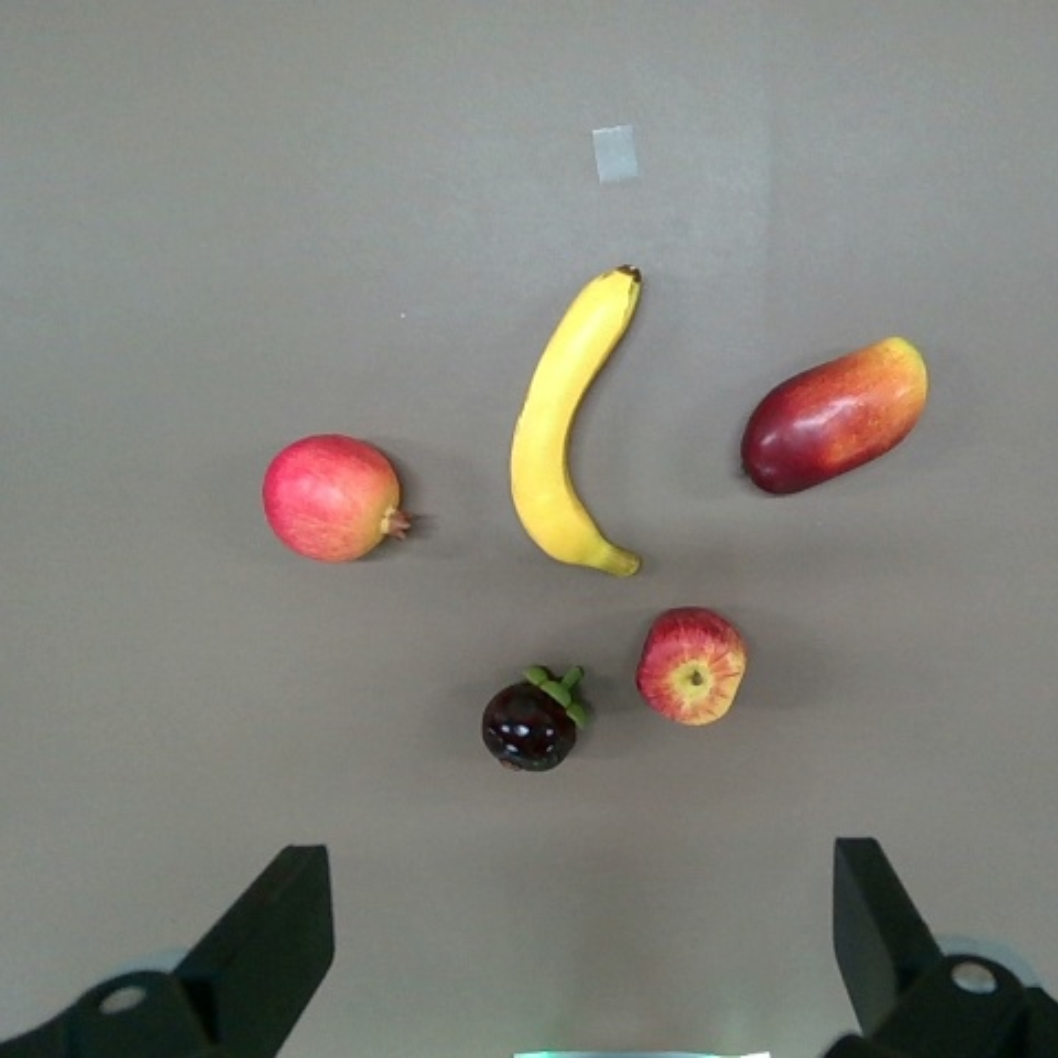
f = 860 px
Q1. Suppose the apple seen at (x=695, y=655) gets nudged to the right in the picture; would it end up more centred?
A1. No

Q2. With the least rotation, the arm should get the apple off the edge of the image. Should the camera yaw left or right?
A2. Left

